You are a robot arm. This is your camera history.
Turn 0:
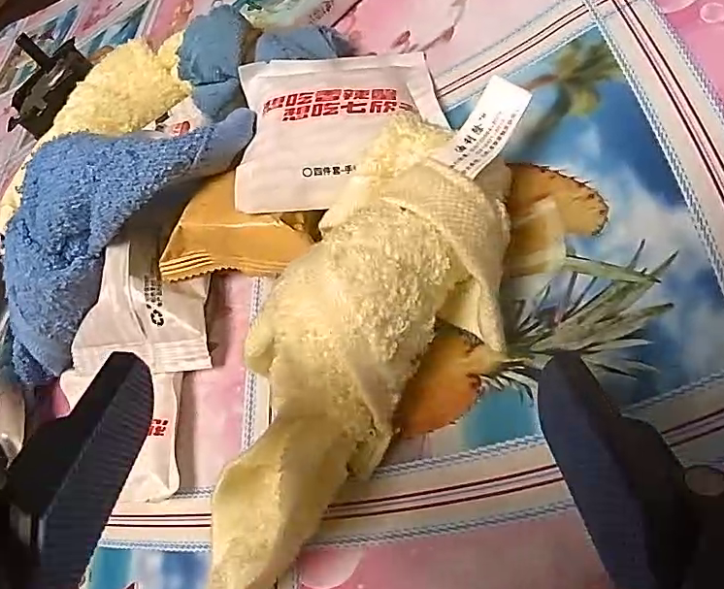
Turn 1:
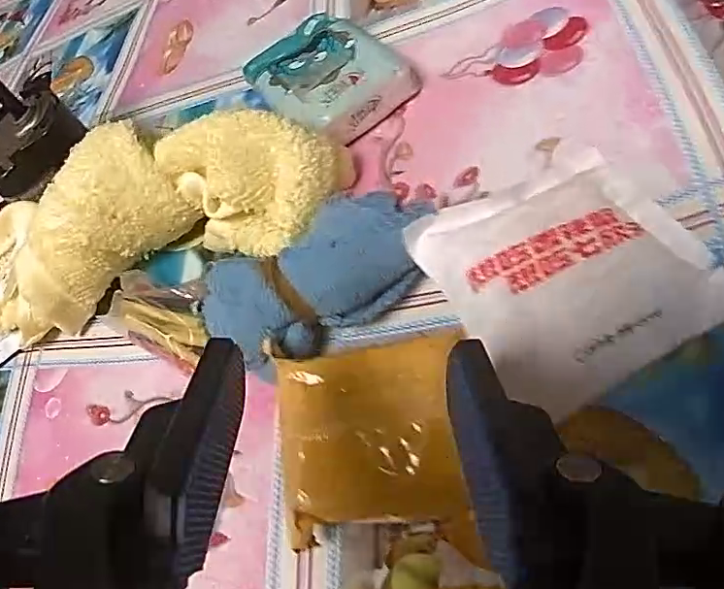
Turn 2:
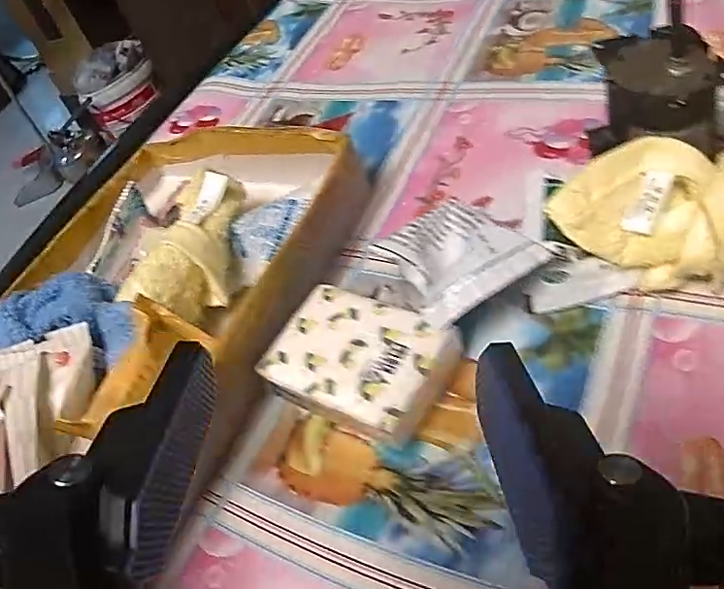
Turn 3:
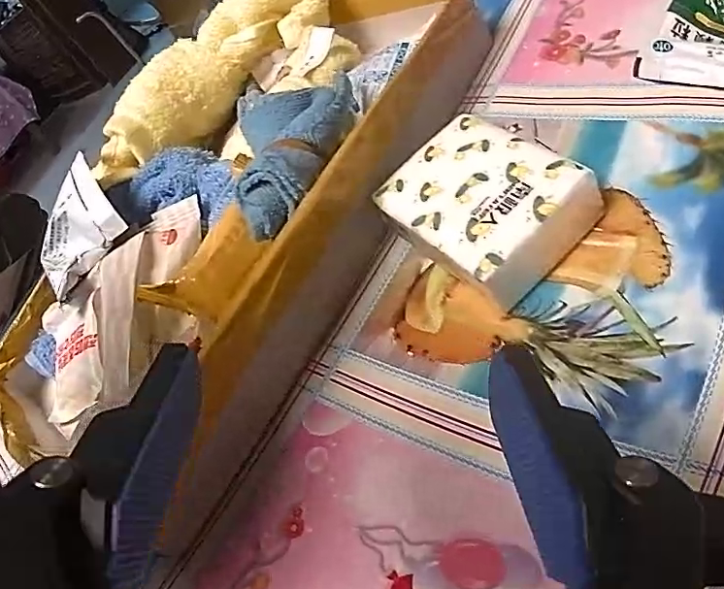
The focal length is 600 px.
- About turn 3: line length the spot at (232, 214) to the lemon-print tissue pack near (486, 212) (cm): 9.9
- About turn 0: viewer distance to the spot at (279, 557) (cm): 15.0
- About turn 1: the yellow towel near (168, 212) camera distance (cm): 23.0
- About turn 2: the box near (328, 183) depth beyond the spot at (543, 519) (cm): 21.7
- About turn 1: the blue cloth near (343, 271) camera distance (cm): 18.5
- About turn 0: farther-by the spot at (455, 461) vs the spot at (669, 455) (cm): 7.3
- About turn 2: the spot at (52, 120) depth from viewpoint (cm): 250.4
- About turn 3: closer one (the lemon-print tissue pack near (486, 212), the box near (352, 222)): lemon-print tissue pack
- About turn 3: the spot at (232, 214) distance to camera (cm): 23.1
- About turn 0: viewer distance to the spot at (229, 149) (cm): 20.7
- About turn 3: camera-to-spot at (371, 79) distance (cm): 26.1
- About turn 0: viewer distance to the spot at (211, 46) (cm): 23.0
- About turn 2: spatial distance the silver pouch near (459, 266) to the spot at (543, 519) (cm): 17.6
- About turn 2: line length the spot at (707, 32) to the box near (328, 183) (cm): 28.5
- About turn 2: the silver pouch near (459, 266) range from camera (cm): 24.9
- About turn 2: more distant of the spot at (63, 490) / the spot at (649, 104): spot at (649, 104)
